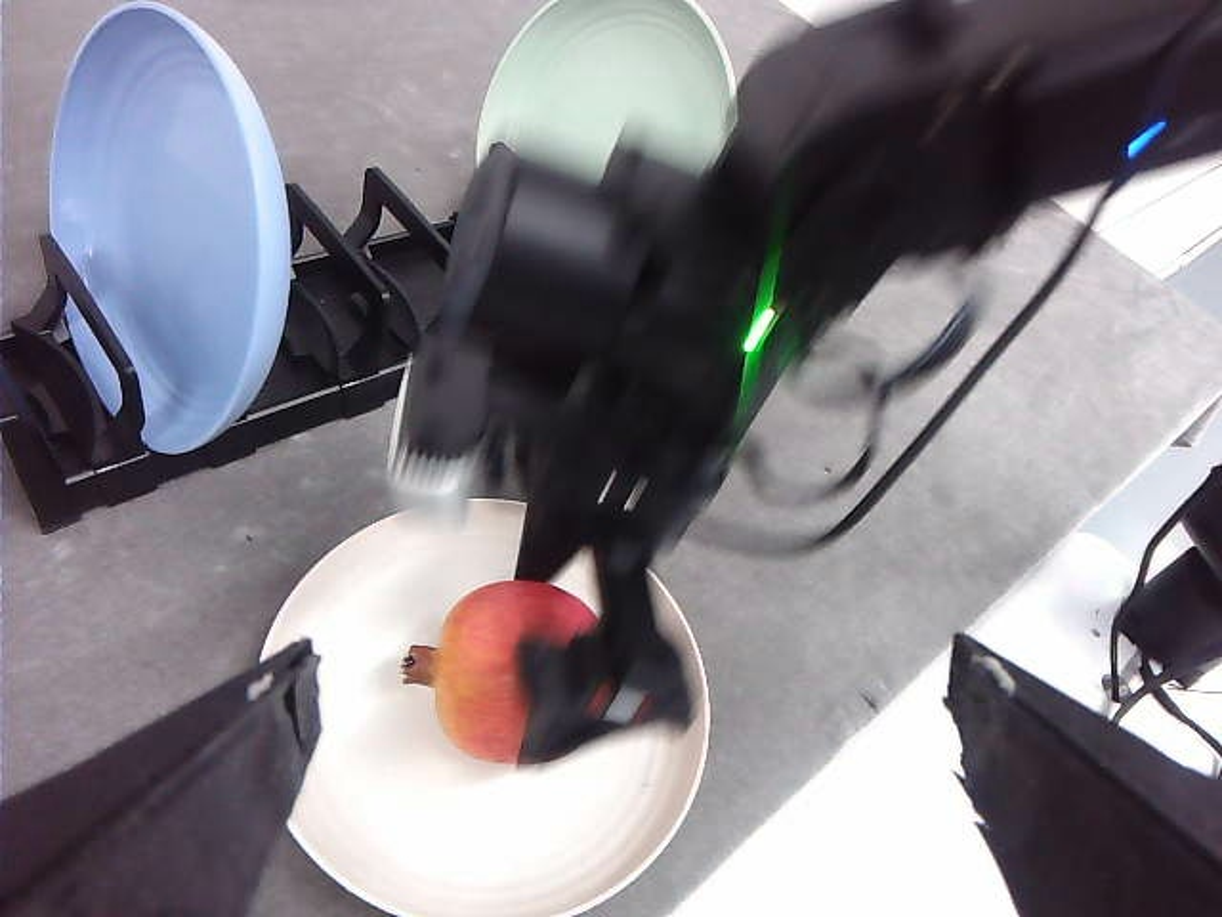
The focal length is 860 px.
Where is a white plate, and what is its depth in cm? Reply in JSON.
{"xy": [426, 830], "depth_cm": 37.1}
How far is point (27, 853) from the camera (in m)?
0.073
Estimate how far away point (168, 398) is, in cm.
44.3
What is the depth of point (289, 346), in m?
0.511
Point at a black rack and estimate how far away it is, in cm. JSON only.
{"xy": [333, 291], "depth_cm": 53.9}
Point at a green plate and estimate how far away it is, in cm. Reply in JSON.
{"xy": [596, 71], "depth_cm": 58.3}
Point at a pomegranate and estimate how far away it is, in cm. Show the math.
Location: (472, 677)
Endpoints: (447, 732), (533, 583)
Size in pixels = sqrt((533 - 447)^2 + (732 - 583)^2) = 172 px
Actual size ≈ 7.2 cm
Depth = focal length * actual size / size in pixels = 860 * 7.2 / 172 = 36.0 cm
